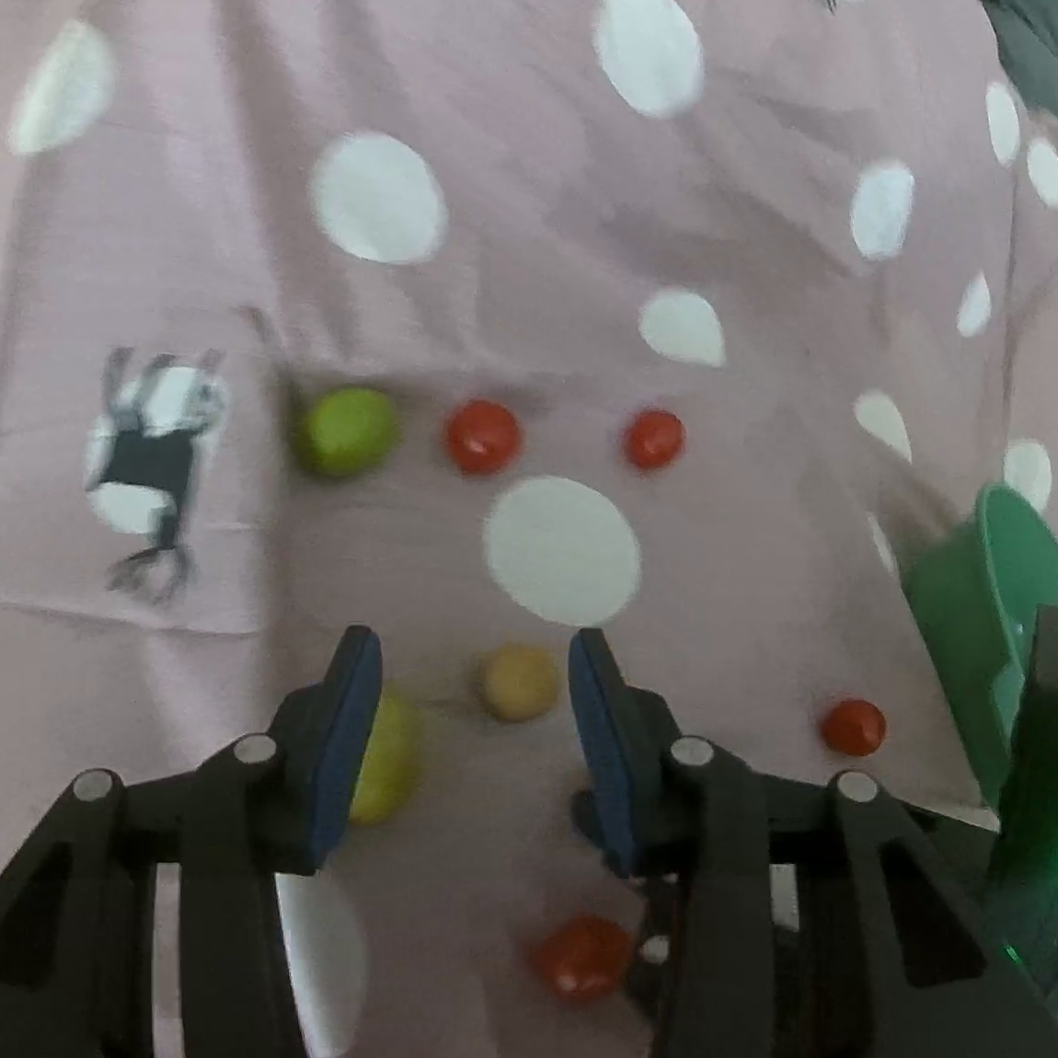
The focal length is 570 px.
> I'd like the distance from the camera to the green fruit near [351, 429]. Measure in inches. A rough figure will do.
roughly 8 in
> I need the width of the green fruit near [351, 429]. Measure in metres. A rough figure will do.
roughly 0.04 m
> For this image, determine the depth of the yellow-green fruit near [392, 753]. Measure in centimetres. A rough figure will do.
roughly 15 cm
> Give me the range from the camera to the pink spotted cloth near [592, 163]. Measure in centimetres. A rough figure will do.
roughly 25 cm
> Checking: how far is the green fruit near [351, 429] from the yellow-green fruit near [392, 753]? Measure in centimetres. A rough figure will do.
roughly 12 cm
